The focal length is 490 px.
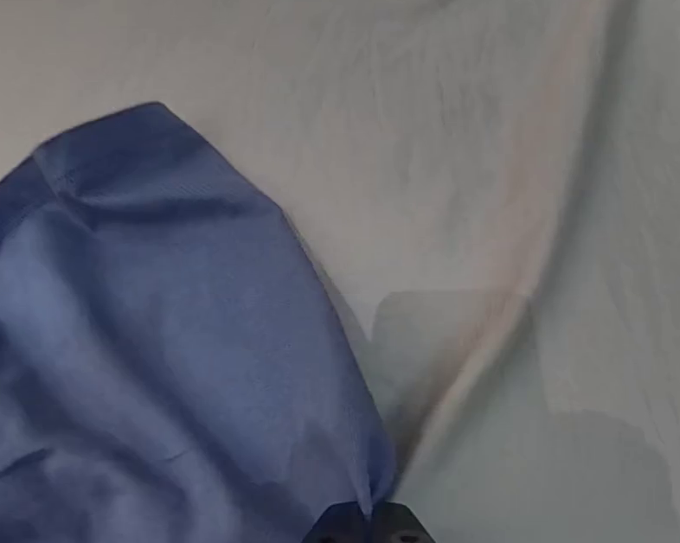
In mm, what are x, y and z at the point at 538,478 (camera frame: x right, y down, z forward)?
(53, 55, 117)

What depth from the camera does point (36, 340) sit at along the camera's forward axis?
0.154m

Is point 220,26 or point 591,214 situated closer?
point 591,214

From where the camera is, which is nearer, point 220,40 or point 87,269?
point 87,269

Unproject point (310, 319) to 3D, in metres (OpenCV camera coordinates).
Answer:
(-0.009, 0.014, 0.141)

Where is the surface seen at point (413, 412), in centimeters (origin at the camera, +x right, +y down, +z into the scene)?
(2.0, 3.9, 12.9)

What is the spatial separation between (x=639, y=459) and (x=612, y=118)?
0.130 metres

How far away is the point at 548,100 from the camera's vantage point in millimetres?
176

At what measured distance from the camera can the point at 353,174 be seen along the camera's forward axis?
6.66 inches

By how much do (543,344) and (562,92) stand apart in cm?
10.8

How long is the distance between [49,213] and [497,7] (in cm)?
21.8

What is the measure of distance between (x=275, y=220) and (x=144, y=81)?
0.378 ft

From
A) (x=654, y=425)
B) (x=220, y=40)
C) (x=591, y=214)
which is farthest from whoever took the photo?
(x=220, y=40)

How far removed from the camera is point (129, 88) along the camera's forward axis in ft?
0.694

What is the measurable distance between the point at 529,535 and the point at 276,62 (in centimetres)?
20.2

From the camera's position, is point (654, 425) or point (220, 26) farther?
point (220, 26)

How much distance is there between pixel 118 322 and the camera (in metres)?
0.151

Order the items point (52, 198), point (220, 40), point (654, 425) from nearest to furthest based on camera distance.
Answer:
point (654, 425)
point (52, 198)
point (220, 40)

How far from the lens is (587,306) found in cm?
13.6

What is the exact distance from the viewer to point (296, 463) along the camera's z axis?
125 mm

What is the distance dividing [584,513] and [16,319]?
199 millimetres

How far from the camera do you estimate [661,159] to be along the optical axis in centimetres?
15.8

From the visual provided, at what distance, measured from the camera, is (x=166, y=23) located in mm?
235
